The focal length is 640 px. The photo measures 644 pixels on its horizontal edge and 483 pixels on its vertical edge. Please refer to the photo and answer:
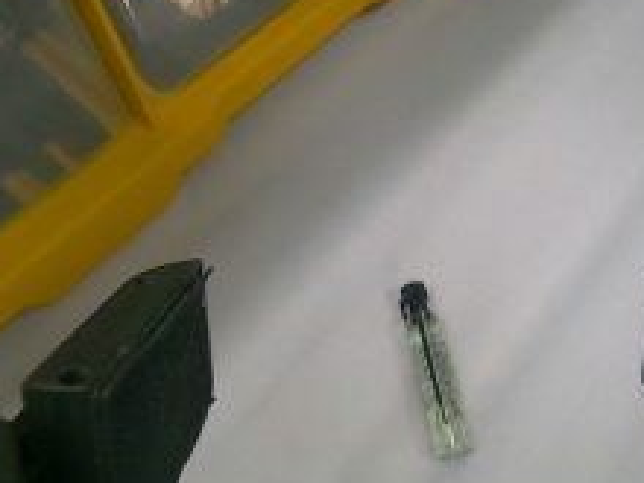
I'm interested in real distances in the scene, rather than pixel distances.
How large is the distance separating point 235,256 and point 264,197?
0.94 inches

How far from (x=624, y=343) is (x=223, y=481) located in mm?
122

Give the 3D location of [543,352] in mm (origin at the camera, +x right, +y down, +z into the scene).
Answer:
(65, 33, 182)

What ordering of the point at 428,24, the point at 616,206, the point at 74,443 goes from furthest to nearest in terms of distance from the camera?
the point at 428,24 > the point at 616,206 > the point at 74,443

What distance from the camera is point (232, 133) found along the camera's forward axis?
233 millimetres

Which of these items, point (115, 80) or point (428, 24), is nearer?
point (115, 80)

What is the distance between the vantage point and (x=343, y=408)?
0.589 ft

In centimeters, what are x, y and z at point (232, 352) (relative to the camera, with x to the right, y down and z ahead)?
(-2.6, 3.3, 19.1)

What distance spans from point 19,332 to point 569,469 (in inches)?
6.55

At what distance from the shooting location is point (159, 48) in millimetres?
196

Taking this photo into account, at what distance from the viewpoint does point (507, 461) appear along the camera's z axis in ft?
0.551

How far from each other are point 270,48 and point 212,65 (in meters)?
0.021

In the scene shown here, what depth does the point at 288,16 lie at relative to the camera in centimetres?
22.8

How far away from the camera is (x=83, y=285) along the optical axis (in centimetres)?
20.6

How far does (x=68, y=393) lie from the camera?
0.067 m

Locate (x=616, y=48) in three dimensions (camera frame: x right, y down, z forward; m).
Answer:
(0.114, -0.075, 0.239)

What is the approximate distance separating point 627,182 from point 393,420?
0.114 metres

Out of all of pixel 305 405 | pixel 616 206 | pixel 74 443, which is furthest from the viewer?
pixel 616 206

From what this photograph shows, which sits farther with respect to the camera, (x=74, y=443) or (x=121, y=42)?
(x=121, y=42)

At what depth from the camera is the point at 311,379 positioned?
7.27 inches

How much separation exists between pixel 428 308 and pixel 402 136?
0.231 ft

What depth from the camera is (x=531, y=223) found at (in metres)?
0.204

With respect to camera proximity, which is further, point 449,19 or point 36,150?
point 449,19
